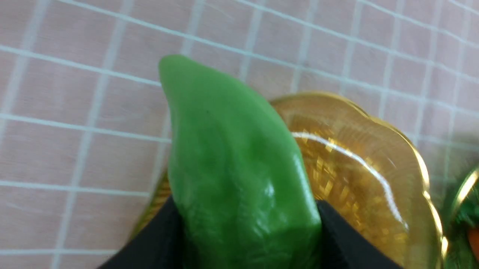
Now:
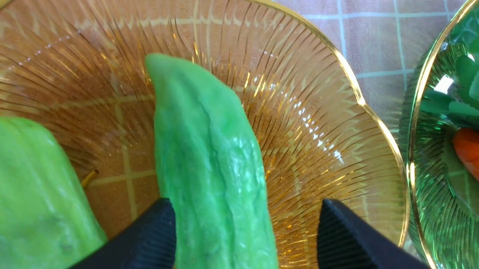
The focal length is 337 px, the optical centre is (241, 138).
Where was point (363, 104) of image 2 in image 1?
[425, 195]
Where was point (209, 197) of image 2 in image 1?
hidden
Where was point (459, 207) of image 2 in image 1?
out of view
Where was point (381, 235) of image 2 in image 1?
on the gripper
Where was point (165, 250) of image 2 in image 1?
on the gripper
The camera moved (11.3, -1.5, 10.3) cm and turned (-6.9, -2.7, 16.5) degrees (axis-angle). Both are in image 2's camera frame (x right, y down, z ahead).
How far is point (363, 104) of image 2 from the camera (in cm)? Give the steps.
Same point in image 1: (425, 195)
Lens distortion: small
Corrected for the turn = (425, 195) rotated by (6.9, 2.7, -16.5) degrees = (448, 97)
Disparity in x = 448 - 363 = 85 px
Pixels from centre = 448 - 241 = 207 px
Depth = (focal length · move right - pixels from centre · move ahead) / disparity = (337 · 11.3 - 207 · 10.3) / 85 = (3808.1 - 2132.1) / 85 = 1676 / 85 = 19.7 cm
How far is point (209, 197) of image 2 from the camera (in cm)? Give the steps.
Same point in image 1: hidden, so can't triangulate
Depth ≈ 13.7 cm
